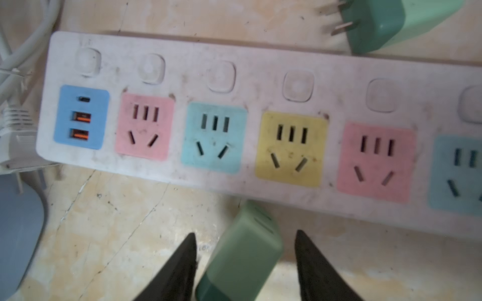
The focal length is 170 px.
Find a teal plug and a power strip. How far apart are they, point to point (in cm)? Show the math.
Teal plug: pixel (382, 23), depth: about 9.0 cm
Power strip: pixel (318, 132), depth: about 8.7 cm
Difference across the image: about 6.6 cm
Depth difference = 9.0 - 8.7 = 0.3 cm
Distance = sqrt(difference across the image^2 + depth difference^2) = sqrt(6.6^2 + 0.3^2) = 6.6 cm
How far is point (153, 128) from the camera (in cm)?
9.7
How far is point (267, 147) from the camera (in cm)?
8.9
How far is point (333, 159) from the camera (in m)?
0.086
